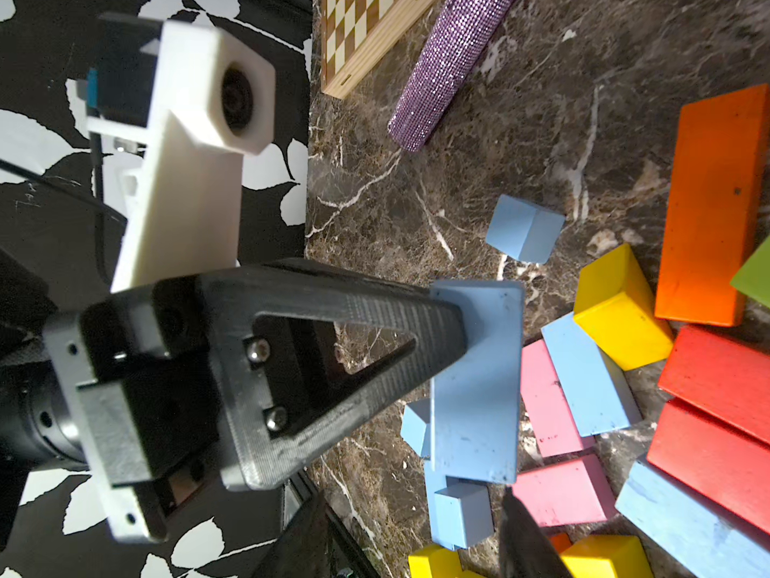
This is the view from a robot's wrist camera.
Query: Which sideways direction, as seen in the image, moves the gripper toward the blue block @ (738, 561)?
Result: right
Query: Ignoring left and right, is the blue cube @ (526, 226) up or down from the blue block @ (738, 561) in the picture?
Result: up
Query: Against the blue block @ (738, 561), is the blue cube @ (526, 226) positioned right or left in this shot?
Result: left
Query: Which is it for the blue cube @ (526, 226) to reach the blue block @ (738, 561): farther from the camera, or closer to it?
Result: closer
